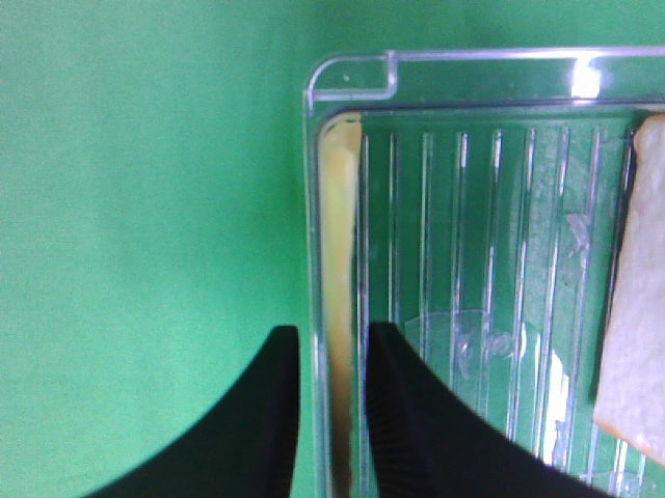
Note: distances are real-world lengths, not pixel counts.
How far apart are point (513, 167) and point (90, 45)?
0.459 feet

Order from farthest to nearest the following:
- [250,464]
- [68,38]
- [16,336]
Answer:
1. [16,336]
2. [68,38]
3. [250,464]

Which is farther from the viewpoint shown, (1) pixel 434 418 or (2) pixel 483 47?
(2) pixel 483 47

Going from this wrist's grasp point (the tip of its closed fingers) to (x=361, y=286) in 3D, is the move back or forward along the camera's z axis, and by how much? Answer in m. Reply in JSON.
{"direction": "forward", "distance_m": 0.059}

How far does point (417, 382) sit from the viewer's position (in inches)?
3.53

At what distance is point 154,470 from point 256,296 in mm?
115

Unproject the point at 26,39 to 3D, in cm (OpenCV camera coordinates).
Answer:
(-9.2, -5.7, 15.7)

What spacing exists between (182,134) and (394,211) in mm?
74

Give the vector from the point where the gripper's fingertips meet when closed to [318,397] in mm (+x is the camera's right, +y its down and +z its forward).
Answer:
(-4, 32, 69)

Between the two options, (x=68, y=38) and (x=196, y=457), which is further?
(x=68, y=38)

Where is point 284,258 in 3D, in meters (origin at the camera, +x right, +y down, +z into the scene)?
(-0.016, 0.011, 0.177)

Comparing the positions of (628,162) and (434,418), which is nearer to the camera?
(434,418)

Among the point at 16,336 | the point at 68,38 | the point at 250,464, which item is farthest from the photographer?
the point at 16,336

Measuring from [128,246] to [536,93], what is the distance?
0.438ft

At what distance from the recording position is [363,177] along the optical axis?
0.559 feet

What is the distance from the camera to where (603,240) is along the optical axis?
179 millimetres

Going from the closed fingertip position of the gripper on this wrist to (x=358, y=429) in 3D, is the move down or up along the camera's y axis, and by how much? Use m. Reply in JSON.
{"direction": "down", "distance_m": 0.044}

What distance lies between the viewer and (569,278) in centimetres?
18.2

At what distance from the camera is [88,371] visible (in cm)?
18.3

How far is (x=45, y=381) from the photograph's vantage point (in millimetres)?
183

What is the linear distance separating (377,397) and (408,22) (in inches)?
4.48

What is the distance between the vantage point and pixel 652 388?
0.162m

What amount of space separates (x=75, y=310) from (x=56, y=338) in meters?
0.013

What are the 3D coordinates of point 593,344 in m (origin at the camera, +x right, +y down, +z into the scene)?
(0.095, 0.043, 0.188)

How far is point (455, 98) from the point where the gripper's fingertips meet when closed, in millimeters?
69

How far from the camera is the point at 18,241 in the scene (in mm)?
171

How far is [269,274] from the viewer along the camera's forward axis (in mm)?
178
